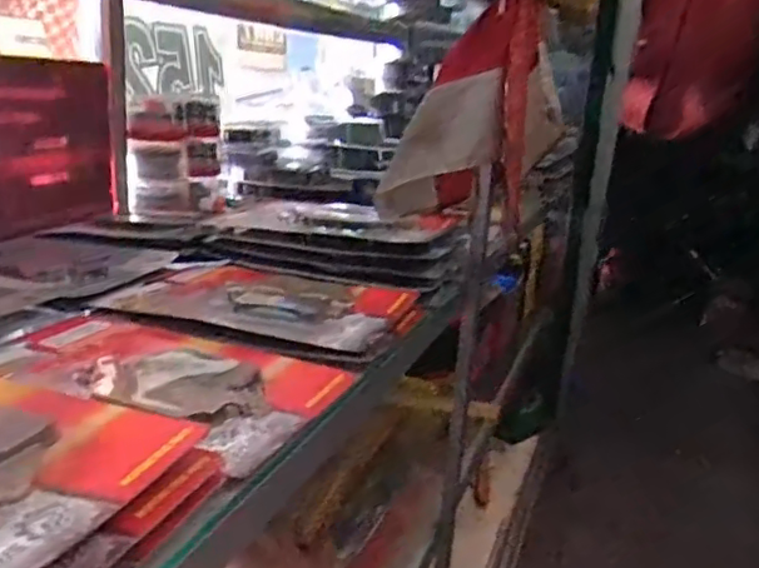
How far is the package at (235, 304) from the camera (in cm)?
43.5
